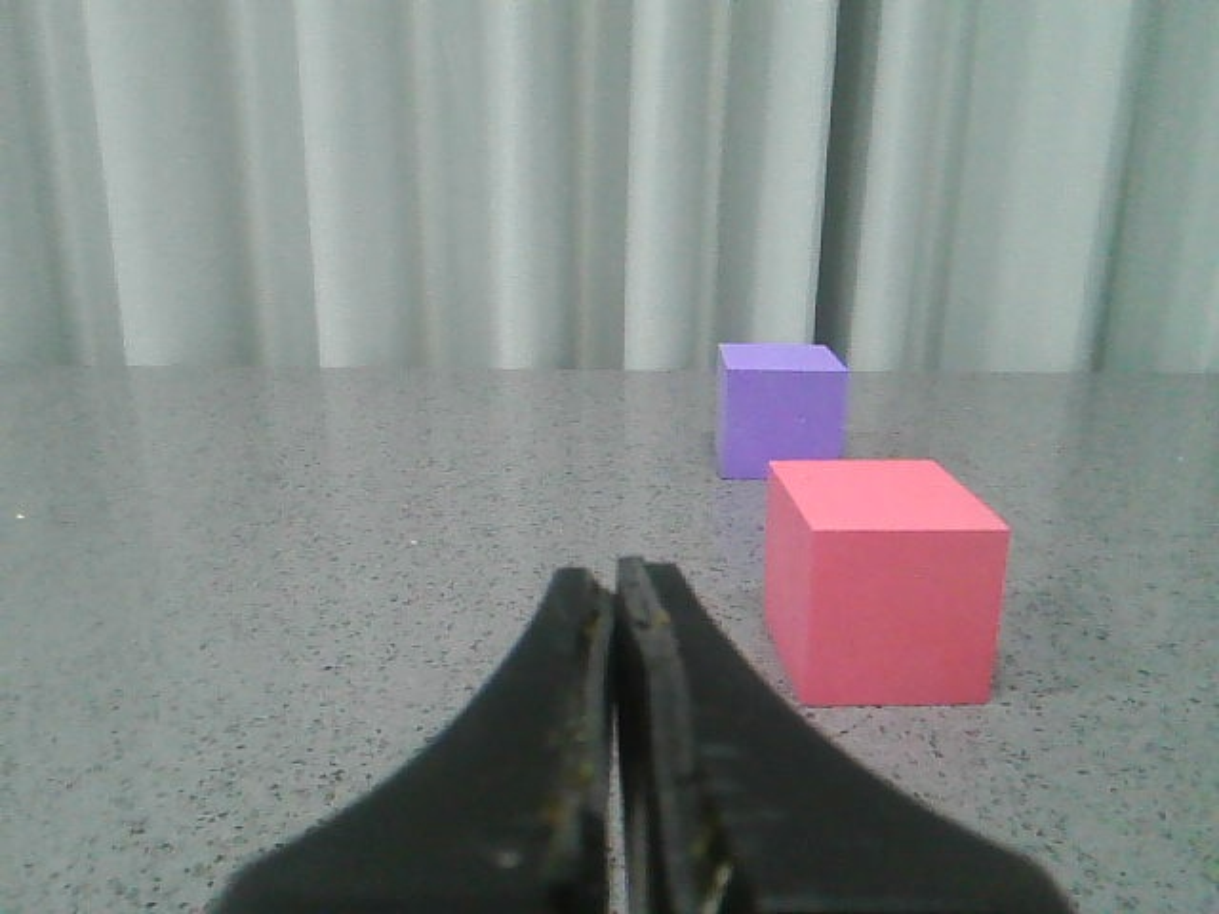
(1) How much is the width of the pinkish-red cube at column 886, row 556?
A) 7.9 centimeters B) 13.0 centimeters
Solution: A)
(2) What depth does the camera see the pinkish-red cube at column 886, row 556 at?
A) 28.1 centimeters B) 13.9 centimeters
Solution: A)
